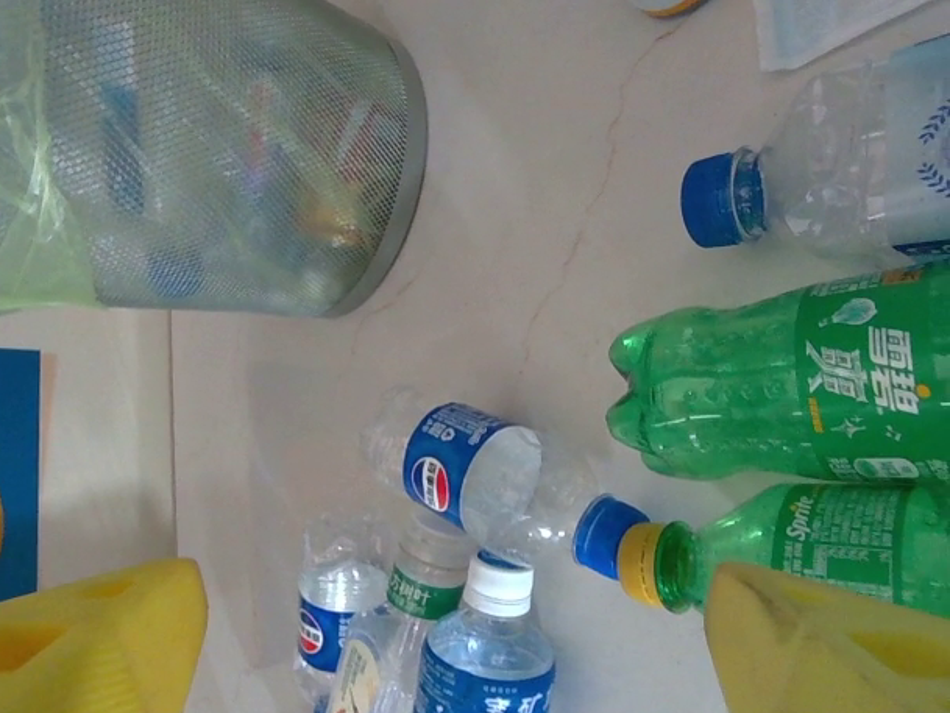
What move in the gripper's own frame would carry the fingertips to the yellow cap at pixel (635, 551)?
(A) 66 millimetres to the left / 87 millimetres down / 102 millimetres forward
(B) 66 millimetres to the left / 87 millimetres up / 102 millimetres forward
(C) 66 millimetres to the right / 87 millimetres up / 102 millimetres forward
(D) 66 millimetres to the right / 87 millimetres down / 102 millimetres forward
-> (D)
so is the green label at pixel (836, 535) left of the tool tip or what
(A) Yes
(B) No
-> (B)
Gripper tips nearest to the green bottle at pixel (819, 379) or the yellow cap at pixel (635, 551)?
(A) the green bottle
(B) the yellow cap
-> (A)
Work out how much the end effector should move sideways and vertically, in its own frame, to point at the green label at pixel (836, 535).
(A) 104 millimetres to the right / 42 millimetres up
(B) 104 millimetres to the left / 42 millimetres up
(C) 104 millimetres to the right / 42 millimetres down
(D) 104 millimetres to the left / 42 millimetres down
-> (C)
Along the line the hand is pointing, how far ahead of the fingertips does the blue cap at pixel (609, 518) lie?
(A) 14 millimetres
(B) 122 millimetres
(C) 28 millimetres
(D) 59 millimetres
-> (B)
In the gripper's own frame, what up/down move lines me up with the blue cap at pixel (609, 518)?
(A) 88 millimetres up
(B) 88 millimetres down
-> (B)
